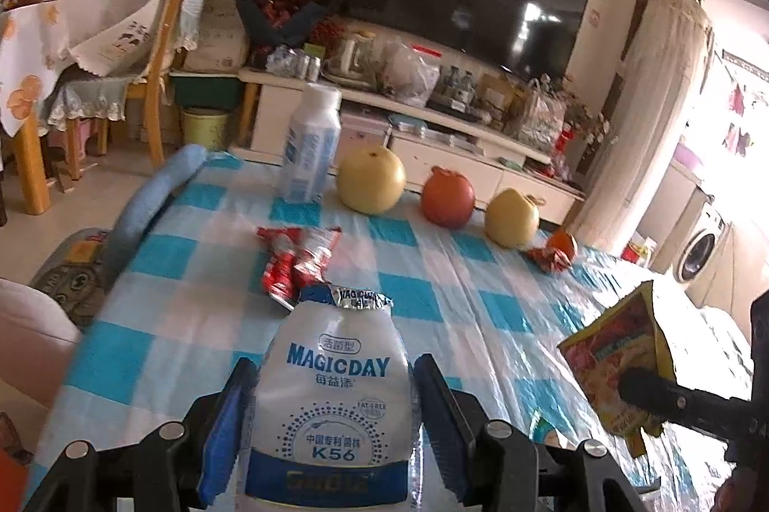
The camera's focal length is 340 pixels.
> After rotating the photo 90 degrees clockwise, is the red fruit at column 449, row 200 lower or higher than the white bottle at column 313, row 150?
lower
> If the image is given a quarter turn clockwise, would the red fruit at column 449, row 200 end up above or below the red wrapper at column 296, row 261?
below
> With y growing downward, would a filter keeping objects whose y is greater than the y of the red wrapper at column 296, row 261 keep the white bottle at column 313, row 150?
no
